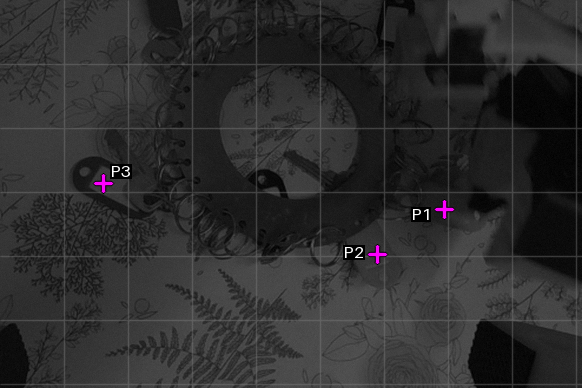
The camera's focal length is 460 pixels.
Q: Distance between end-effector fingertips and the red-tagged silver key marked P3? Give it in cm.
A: 17.2 cm
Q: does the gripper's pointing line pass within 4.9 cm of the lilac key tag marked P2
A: no
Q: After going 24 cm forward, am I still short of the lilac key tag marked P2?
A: no
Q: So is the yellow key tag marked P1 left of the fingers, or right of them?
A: right
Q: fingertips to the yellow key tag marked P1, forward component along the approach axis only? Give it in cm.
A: 16.6 cm
